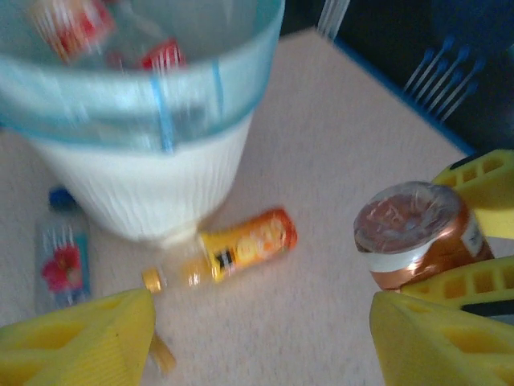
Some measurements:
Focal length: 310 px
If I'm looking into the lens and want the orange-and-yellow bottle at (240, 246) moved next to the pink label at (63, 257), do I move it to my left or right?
right
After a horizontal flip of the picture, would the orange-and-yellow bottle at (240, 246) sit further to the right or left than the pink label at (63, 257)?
left
